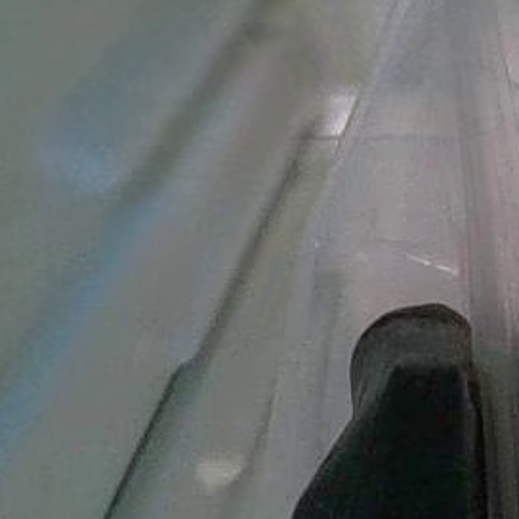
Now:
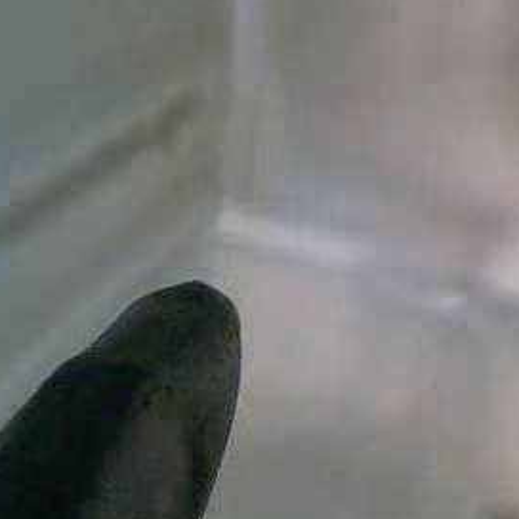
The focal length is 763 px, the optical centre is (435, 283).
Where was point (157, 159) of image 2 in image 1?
[256, 55]
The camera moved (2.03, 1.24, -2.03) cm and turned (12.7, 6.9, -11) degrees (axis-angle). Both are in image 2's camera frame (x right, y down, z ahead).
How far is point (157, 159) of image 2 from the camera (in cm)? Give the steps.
In image 1: (256, 55)
Lens distortion: small
Without the rotation = (256, 55) rotated by (-12.7, -6.9, 11) degrees = (197, 187)
Shift in x = 197 - 157 = 40 px
Pixels from centre = 197 - 435 = -238 px
Depth = (focal length * move right - pixels from centre * move ahead) / shift = (763 * 2.03 - (-238) * (-2.03)) / 40 = (1548.89 - 483.14) / 40 = 1065.75 / 40 = 26.6 cm
